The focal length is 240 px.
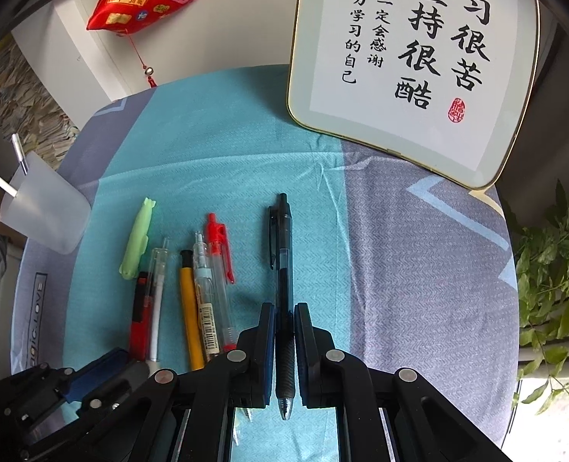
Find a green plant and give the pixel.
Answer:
(555, 270)

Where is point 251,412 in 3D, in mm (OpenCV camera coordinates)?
(-20, 108, 110)

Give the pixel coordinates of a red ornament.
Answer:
(139, 5)

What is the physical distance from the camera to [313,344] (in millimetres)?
84

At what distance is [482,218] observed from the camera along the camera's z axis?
0.482 ft

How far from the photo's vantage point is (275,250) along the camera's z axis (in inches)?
5.77

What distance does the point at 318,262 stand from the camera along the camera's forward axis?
148 mm

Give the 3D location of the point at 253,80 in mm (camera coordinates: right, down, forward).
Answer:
(-38, -186, 248)

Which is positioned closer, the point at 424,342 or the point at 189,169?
the point at 424,342

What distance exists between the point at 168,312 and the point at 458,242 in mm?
217

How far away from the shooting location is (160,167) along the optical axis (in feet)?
0.65

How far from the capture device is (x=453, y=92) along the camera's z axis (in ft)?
0.40

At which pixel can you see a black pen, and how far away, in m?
[281,255], 0.137 m

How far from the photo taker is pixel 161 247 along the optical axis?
0.16 m

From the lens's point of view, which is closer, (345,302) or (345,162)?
(345,302)

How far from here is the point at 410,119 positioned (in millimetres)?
152

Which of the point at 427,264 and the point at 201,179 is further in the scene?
the point at 201,179

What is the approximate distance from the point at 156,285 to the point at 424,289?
181 millimetres

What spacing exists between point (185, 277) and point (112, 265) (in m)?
0.08

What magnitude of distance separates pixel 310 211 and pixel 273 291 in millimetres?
60
